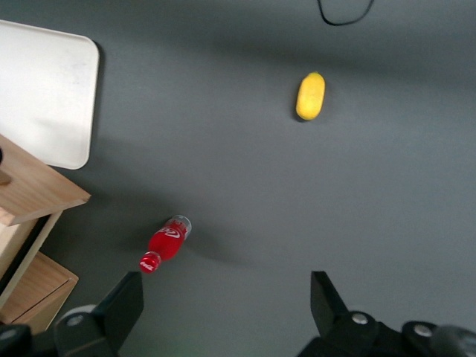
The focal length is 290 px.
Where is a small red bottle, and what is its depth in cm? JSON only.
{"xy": [166, 242], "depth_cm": 49.9}
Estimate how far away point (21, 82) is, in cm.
58.4
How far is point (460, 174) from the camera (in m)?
0.591
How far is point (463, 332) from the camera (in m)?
0.090
